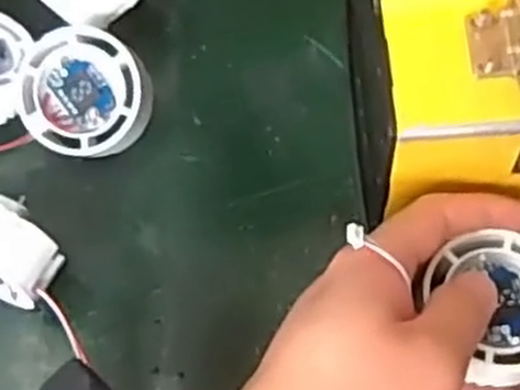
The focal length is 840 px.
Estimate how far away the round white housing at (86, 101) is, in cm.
37.0
